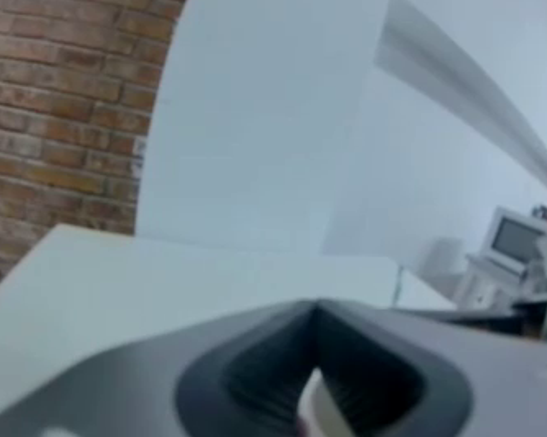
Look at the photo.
The surface at column 192, row 282 appears at a camera distance of 16.0 inches.
The surface at column 82, row 143 appears at a camera distance of 20.4 inches.
The surface at column 210, row 282 appears at a camera distance of 16.5 inches.
The surface at column 179, row 25 appears at a camera distance of 13.2 inches.
The surface at column 475, row 233 appears at a camera distance of 45.2 inches.
